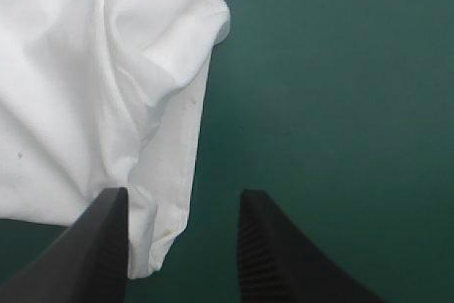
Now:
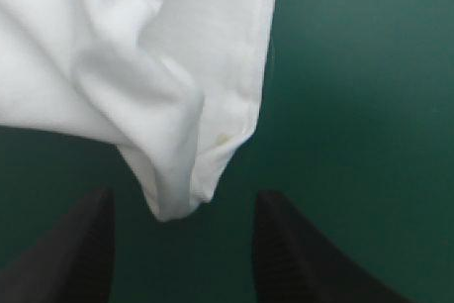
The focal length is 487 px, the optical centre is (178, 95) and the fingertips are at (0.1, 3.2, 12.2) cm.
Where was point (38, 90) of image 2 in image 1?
[64, 202]
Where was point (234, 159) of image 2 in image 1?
[174, 245]
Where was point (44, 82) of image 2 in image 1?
[68, 197]
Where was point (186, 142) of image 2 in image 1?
[148, 231]
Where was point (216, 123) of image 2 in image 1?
[164, 223]
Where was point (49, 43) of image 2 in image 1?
[75, 176]
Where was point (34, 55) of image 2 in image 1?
[63, 182]
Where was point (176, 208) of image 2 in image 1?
[140, 271]
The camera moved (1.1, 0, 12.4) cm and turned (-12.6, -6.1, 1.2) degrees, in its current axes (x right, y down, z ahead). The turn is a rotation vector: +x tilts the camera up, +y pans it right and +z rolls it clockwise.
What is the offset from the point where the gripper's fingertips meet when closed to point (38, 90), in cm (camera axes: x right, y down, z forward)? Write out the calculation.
Same point in image 1: (64, 202)
Lens distortion: small
With the camera's turn undone = (64, 202) rotated by (12.6, 6.1, -1.2) degrees = (121, 94)
Shift in x = 121 - 38 = 83 px
Pixels from centre = 121 - 178 = -57 px
Depth = (focal length * move right - pixels from centre * move ahead) / shift = (487 * 1.1 - (-57) * 12.4) / 83 = (535.7 - (-706.8)) / 83 = 1242.5 / 83 = 15.0 cm
Right of the camera = (x - centre x) * depth / focal length = (38 - 178) * 15.0 / 487 = -4.3 cm
Down from the camera = (y - centre y) * depth / focal length = (90 - 95) * 15.0 / 487 = -0.2 cm
Offset = (right, down, depth) - fingertips = (-4.3, -0.2, 15.0) - (0.1, 3.2, 12.2) = (-4.4, -3.4, 2.8) cm
Would the fingertips close on that exact spot? no
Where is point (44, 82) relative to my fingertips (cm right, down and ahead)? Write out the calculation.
Same point in image 1: (68, 197)
Lens distortion: small
With the camera's turn undone = (68, 197) rotated by (12.6, 6.1, -1.2) degrees = (124, 89)
Shift in x = 124 - 44 = 80 px
Pixels from centre = 124 - 178 = -54 px
Depth = (focal length * move right - pixels from centre * move ahead) / shift = (487 * 1.1 - (-54) * 12.4) / 80 = (535.7 - (-669.6)) / 80 = 1205.3 / 80 = 15.1 cm
Right of the camera = (x - centre x) * depth / focal length = (44 - 178) * 15.1 / 487 = -4.2 cm
Down from the camera = (y - centre y) * depth / focal length = (82 - 95) * 15.1 / 487 = -0.4 cm
Offset = (right, down, depth) - fingertips = (-4.2, -0.4, 15.1) - (0.1, 3.2, 12.2) = (-4.3, -3.6, 2.9) cm
Would the fingertips close on that exact spot? no
